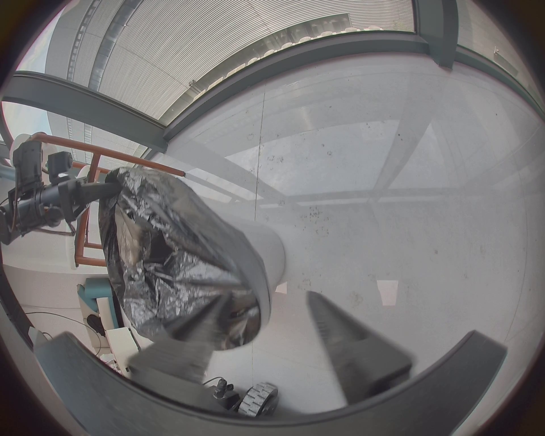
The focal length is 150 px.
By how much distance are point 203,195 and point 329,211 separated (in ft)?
1.41

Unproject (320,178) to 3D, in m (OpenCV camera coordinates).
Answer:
(0.105, -0.087, 0.313)

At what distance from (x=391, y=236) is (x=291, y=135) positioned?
1.097ft

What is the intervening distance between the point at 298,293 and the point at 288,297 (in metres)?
0.03

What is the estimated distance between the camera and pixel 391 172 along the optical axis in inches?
9.40

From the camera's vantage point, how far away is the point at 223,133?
506 mm

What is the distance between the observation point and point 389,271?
0.23m

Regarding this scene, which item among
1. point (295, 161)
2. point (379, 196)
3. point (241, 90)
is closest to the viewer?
point (379, 196)

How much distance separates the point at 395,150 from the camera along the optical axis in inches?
9.27

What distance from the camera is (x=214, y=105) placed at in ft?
1.88

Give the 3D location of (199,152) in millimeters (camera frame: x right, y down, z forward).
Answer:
(-318, -286, 573)

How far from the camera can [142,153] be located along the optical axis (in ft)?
3.35

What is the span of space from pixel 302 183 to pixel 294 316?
0.31 meters

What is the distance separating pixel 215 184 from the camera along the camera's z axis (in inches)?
18.94

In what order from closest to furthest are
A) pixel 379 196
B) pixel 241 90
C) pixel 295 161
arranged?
pixel 379 196, pixel 295 161, pixel 241 90

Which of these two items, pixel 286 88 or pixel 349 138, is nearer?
pixel 349 138

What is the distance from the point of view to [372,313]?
0.23 metres

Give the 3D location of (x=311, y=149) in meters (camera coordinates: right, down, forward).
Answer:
(0.093, -0.165, 0.330)

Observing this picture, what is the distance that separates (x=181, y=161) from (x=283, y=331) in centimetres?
82.0

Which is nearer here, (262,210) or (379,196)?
(379,196)

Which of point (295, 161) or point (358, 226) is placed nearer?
point (358, 226)

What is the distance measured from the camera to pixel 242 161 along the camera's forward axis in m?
0.43

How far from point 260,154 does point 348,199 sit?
26.8cm
